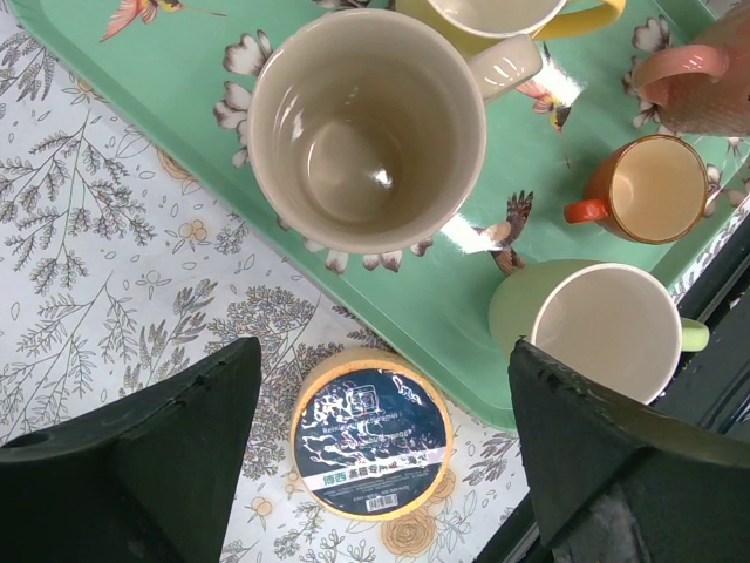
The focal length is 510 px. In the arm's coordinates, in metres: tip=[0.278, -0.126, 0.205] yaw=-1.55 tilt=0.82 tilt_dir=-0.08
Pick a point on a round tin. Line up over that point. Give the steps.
Round tin: pixel (370, 440)
Going straight down, the gripper lands at: (354, 300)
Gap right in the picture: about 0.009 m
Gap up in the picture: about -0.085 m
Picture right, in the arm's axes = (cos(yaw), sin(yaw)) = (cos(-1.55), sin(-1.55)) = (0.021, -1.000)
Picture up, in the arm's axes = (-sin(yaw), cos(yaw)) = (1.000, 0.021)
Move = gap right * picture right + gap up * picture up = 0.009 * (0.021, -1.000) + (-0.085) * (1.000, 0.021) = (-0.085, -0.011) m
Target = tip + move = (0.278, -0.126) + (-0.085, -0.011) = (0.193, -0.137) m
Length of the move = sqrt((-0.085)^2 + (-0.011)^2) = 0.086 m
Lined up already (within 0.02 m)? 0.086 >= 0.02, so no
